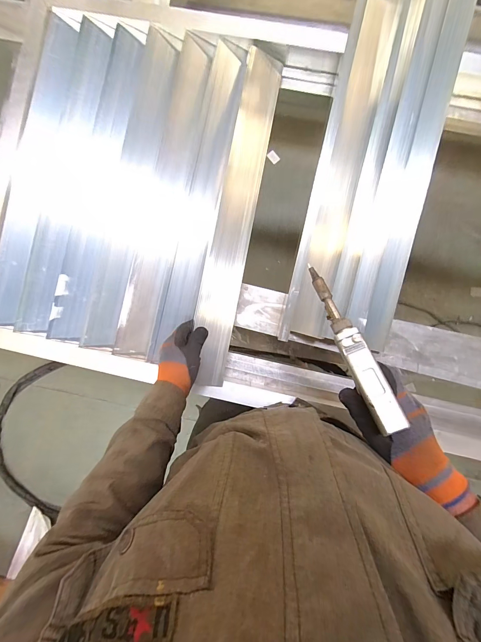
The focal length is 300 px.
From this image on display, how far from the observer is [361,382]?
14.54 inches

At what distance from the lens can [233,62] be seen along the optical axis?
646 mm

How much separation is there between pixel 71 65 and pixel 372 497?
93.9cm

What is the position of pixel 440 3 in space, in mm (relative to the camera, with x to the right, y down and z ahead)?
(370, -589, 556)

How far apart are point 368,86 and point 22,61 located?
72.2cm

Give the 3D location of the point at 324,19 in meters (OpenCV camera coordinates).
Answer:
(0.260, -0.934, 0.929)

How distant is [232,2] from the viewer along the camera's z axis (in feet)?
3.27

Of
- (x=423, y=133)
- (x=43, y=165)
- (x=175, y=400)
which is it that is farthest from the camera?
(x=43, y=165)

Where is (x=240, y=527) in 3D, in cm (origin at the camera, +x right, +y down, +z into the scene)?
(0.0, 16.5, 24.1)

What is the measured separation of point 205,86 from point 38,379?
4.672ft

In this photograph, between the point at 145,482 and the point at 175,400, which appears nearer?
the point at 145,482

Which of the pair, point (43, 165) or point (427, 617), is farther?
point (43, 165)

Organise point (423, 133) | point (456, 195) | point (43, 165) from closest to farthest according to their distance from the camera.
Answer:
point (423, 133) < point (43, 165) < point (456, 195)

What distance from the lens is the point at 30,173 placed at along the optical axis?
2.125 ft

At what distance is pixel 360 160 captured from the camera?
584 millimetres

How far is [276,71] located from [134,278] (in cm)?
54.1

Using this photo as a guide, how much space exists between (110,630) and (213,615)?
0.205 feet

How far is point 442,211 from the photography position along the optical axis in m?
1.51

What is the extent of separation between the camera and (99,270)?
2.130ft

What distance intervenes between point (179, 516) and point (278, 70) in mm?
822

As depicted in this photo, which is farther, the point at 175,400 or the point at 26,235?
the point at 26,235

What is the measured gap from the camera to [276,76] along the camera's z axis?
646 mm

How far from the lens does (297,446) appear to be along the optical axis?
29.7 cm
